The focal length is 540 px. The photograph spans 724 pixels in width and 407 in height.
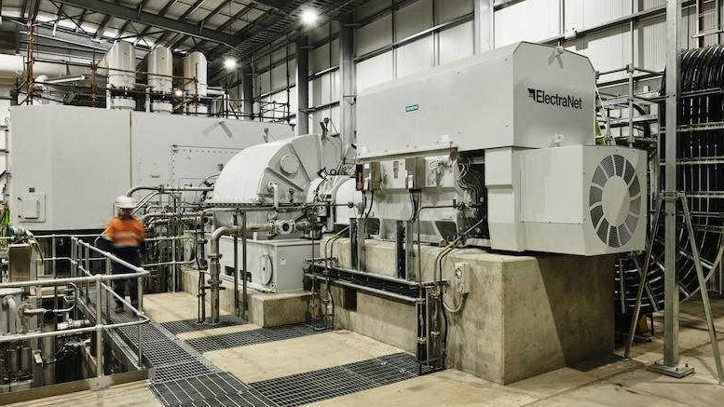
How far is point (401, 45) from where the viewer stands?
12748 mm

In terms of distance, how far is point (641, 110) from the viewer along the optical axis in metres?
7.65

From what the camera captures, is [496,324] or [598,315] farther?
[598,315]

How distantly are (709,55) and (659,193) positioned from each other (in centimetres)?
134

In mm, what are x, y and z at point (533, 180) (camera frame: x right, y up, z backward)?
(1374, 187, -4285)

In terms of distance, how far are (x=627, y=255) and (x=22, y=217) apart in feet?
30.2

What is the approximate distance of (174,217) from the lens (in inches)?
333

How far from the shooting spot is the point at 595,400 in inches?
149

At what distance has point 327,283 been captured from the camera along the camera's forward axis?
6.09 m

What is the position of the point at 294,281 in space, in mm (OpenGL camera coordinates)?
(-823, -961, -6596)

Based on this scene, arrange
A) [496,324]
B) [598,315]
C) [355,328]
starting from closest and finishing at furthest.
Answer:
1. [496,324]
2. [598,315]
3. [355,328]

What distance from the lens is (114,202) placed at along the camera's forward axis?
977 cm

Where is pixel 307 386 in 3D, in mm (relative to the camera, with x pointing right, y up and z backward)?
(-421, -1424, -4189)

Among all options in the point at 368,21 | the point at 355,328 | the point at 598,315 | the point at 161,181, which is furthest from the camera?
the point at 368,21

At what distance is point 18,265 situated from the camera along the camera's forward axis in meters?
6.08

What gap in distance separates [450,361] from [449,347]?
0.12 meters

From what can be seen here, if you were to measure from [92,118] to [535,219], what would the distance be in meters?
8.25

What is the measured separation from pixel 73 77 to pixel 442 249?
9.71 metres

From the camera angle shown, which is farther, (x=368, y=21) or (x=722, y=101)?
(x=368, y=21)

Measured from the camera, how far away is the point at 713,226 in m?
4.64

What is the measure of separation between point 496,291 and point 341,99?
1052 centimetres

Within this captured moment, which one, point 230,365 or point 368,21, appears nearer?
point 230,365

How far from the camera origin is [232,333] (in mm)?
5880
